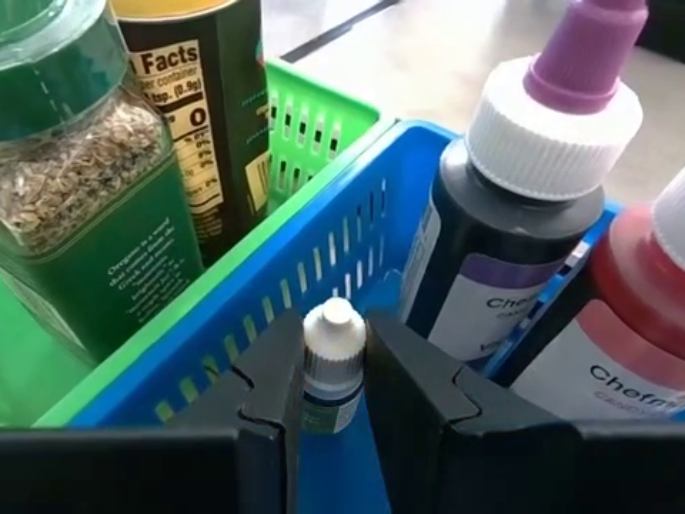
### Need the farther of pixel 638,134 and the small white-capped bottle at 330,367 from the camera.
My answer is pixel 638,134.

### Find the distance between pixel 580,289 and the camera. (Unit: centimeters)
I'd estimate 10.1 centimeters.

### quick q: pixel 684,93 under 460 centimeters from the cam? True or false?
True

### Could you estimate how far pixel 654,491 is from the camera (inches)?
1.6 inches.

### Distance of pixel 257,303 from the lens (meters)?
Around 0.114 meters.

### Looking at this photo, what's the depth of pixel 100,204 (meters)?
It's about 0.090 meters away.

